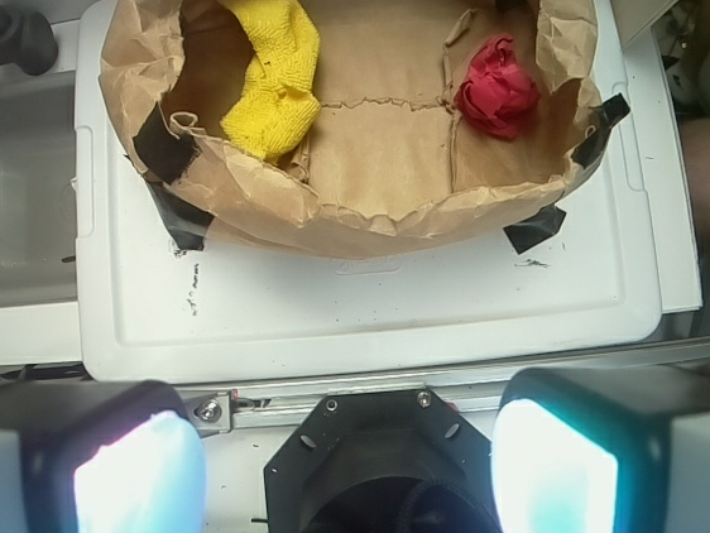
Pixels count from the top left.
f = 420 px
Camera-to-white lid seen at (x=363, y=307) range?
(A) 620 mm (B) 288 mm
(B)
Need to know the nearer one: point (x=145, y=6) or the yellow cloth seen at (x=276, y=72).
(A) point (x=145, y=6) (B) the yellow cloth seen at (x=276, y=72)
(A)
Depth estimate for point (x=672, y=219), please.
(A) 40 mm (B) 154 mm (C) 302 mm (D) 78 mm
(C)
